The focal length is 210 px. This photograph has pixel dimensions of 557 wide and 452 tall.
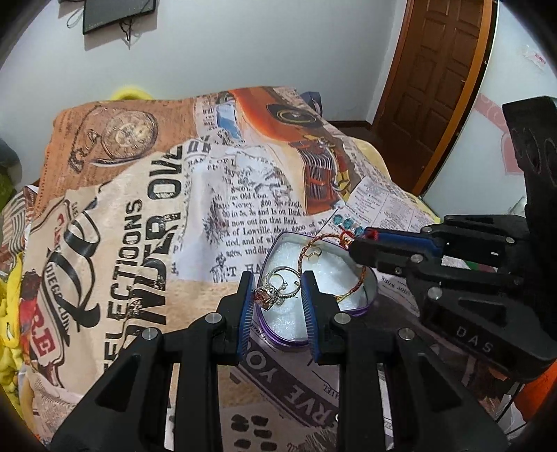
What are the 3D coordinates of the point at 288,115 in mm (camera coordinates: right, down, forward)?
(24, -294, 527)

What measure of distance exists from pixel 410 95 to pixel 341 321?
2.05 metres

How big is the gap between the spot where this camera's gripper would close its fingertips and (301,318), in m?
0.04

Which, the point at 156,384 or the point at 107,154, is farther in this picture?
the point at 107,154

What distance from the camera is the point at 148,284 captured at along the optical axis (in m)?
0.14

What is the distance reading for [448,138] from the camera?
30.66 inches

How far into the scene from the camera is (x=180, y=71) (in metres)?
0.87

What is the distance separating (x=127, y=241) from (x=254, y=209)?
0.14 meters

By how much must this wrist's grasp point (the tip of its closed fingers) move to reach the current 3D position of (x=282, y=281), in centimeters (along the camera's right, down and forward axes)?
(0.3, 1.2, 4.0)

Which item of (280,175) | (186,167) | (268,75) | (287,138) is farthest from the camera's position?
(268,75)

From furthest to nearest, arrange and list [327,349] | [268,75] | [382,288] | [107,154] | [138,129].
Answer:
[268,75]
[138,129]
[107,154]
[382,288]
[327,349]

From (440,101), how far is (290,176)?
178.8 cm

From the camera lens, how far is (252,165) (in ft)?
0.86

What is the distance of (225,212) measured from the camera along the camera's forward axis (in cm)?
22.1

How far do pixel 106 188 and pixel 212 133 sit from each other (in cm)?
27.1

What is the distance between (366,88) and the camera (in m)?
1.60

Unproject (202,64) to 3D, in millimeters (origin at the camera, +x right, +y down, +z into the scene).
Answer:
(-436, -901, 903)

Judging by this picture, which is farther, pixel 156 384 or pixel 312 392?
pixel 312 392

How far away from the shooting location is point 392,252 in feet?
0.37

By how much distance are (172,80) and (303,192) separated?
116.6cm

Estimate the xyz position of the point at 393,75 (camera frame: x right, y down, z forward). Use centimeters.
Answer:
(103.9, -135.8, 139.6)

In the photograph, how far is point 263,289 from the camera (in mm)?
158

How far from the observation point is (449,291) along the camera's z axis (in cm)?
6.7

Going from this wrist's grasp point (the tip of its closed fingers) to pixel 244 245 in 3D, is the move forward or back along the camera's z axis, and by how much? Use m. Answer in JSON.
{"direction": "forward", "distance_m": 0.078}

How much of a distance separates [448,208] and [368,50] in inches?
56.54

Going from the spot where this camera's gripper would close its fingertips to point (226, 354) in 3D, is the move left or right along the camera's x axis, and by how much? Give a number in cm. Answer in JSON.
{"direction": "left", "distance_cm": 1.8}

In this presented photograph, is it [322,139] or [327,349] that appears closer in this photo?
[327,349]
